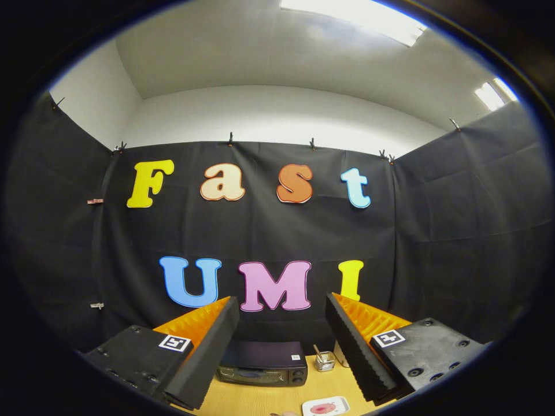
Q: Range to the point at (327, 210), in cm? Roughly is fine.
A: Approximately 92 cm
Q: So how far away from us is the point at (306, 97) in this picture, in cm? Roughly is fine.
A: Approximately 142 cm
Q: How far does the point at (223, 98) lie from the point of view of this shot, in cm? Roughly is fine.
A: Approximately 134 cm
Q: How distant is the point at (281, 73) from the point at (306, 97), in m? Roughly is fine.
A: Approximately 0.42 m
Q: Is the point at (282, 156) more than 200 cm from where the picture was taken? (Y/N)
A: N
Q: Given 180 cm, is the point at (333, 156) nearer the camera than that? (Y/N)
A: Y
